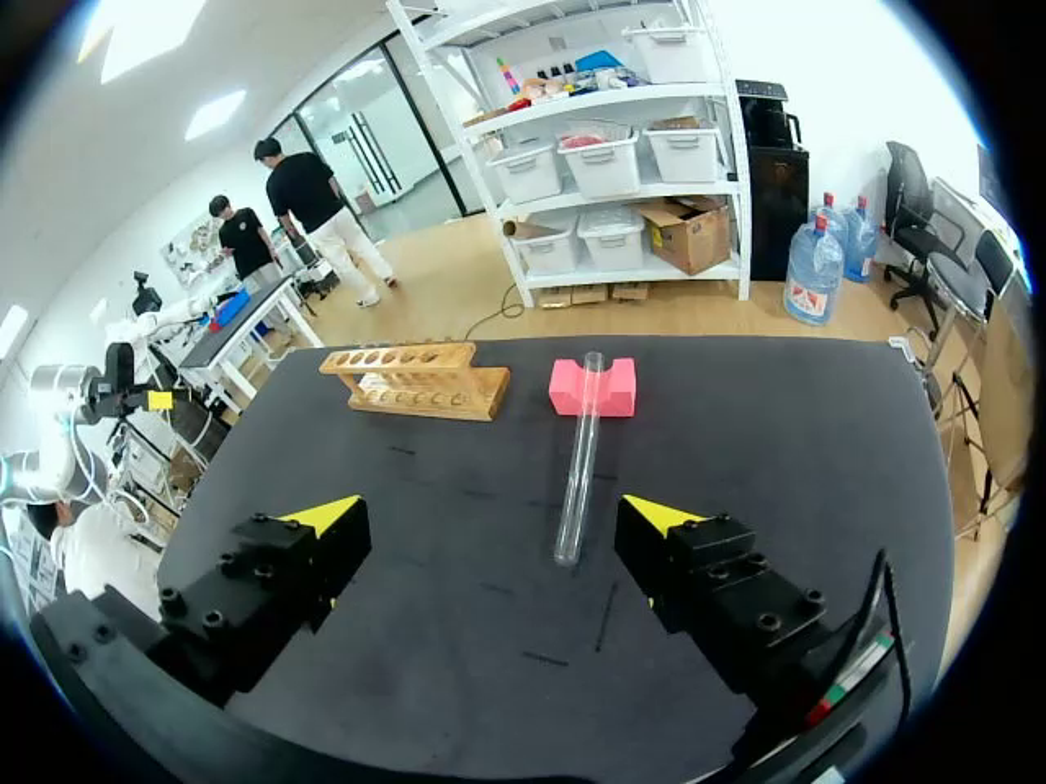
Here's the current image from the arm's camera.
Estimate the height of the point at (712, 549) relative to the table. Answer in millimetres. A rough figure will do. 194
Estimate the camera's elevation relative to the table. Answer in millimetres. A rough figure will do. 277
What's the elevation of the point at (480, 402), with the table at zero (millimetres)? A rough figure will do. 17
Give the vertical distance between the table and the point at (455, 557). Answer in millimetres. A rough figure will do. 0
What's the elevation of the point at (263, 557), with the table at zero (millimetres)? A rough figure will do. 229
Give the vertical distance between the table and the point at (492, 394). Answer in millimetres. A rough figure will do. 16
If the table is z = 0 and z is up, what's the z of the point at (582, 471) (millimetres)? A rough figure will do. 17
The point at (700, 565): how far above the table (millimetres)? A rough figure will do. 193
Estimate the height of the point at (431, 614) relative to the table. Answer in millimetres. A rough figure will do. 0
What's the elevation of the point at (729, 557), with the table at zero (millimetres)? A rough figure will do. 190
